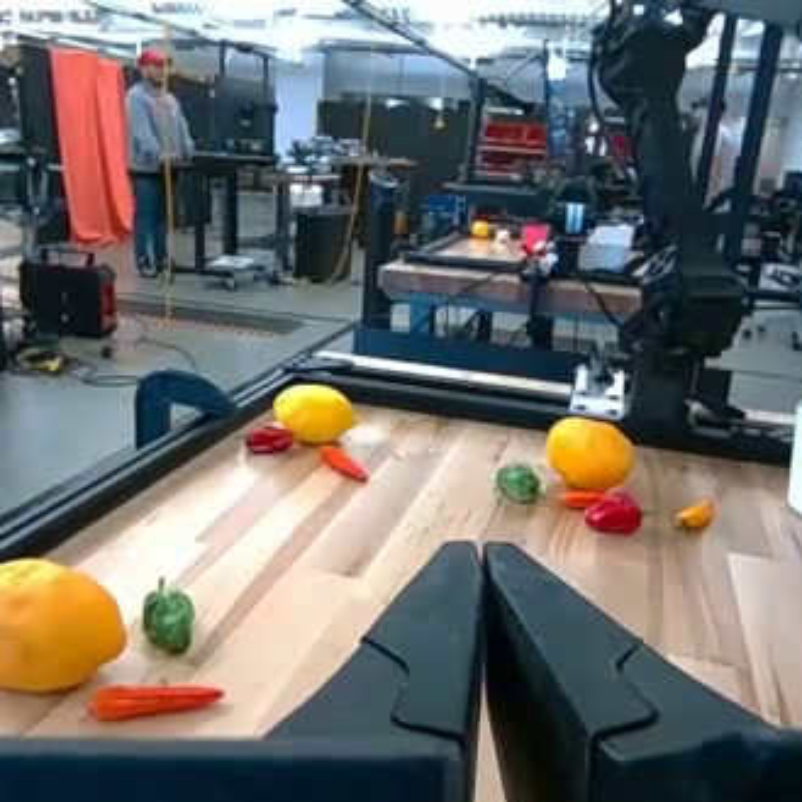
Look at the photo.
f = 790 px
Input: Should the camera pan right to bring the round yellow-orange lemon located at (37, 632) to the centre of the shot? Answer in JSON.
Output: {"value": "no"}
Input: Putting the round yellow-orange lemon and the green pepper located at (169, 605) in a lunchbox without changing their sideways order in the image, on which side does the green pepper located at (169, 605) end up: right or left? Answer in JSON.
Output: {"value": "right"}
